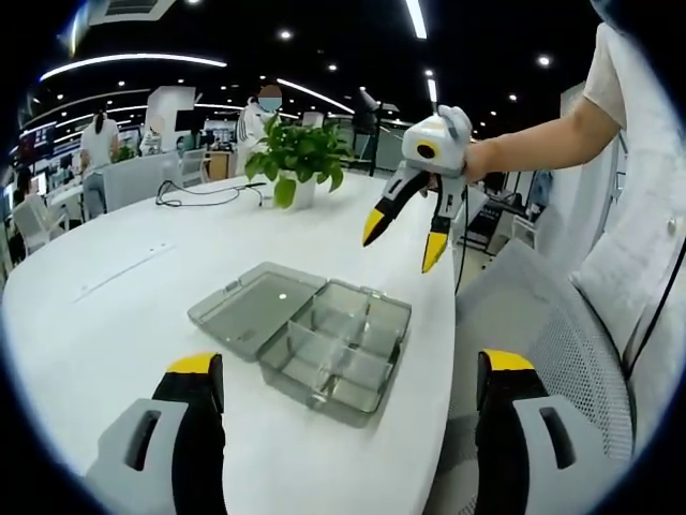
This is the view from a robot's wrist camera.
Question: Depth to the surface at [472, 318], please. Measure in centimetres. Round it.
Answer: 32cm

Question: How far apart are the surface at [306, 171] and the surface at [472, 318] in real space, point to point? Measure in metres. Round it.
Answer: 0.59m

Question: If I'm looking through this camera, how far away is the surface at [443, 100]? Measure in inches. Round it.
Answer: 147in

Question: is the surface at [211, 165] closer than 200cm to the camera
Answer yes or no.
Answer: No

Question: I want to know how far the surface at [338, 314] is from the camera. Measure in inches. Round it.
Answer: 12in

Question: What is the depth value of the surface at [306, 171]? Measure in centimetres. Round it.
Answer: 65cm

